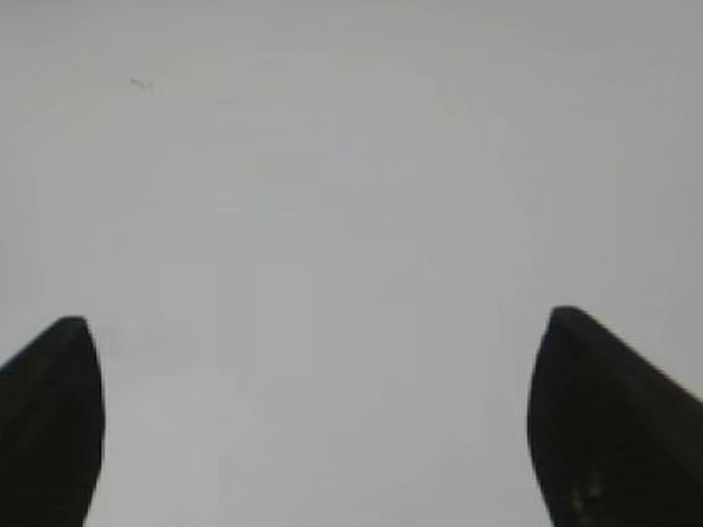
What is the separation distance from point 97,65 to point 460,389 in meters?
0.264

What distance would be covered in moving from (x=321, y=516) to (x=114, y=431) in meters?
0.088

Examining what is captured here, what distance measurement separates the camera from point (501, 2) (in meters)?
0.479

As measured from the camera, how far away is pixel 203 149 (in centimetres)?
41.3

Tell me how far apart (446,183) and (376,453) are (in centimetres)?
14.0

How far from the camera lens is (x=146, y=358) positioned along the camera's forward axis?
34.8 centimetres

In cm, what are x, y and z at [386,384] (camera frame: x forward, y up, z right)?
(34.2, -4.9, 1.4)

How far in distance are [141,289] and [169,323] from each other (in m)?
0.023

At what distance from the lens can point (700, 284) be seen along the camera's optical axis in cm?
37.2

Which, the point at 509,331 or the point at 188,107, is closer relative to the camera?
the point at 509,331

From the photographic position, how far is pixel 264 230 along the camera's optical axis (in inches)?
15.15

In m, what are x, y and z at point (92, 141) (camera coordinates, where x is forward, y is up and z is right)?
(0.415, 0.062, -0.132)

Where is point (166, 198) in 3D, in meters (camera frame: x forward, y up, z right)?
(0.395, 0.031, -0.089)

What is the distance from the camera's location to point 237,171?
0.405 m

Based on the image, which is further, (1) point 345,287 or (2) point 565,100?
(2) point 565,100

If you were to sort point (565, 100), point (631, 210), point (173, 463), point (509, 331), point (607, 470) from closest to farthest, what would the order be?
point (607, 470), point (173, 463), point (509, 331), point (631, 210), point (565, 100)

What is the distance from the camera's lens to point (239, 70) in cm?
44.5

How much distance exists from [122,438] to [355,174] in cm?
16.3

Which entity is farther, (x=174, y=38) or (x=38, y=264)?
(x=174, y=38)

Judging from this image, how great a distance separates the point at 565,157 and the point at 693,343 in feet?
0.357

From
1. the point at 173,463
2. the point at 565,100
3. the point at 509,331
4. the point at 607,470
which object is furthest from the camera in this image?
the point at 565,100

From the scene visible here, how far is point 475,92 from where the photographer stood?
43.7 centimetres

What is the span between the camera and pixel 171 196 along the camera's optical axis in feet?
1.298
